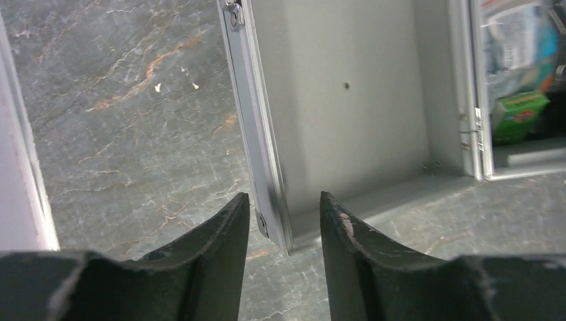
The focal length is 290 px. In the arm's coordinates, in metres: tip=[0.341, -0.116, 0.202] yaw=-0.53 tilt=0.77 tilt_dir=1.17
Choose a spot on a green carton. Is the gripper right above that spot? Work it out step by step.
Green carton: pixel (519, 108)
Where the gripper would land: (284, 196)
Error right in the image: about 0.199 m
Error up in the image: about 0.052 m
Image right, in the arm's axes = (cos(yaw), sin(yaw)) = (cos(-0.53), sin(-0.53)) = (0.863, -0.506)
Image up, in the arm's axes = (-sin(yaw), cos(yaw)) = (0.506, 0.863)
Move = error right * image right + error up * image up = 0.199 * (0.863, -0.506) + 0.052 * (0.506, 0.863) = (0.198, -0.056) m
Goal = tip + move = (0.341, -0.116) + (0.198, -0.056) = (0.539, -0.172) m
Distance to move = sqrt(0.198^2 + (-0.056)^2) = 0.206 m
Lined up (within 0.02 m)? 0.206 >= 0.02, so no
